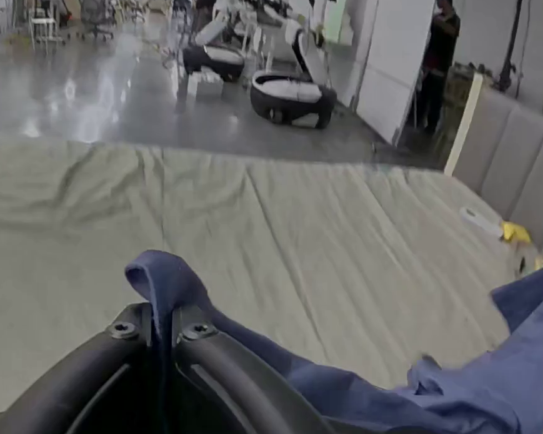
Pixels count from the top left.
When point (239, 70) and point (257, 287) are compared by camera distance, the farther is point (239, 70).
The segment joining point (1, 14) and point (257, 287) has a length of 6.7 m.
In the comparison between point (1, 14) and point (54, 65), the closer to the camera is point (54, 65).
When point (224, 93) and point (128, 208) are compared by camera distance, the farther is point (224, 93).
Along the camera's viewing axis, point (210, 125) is 2.6 m out.
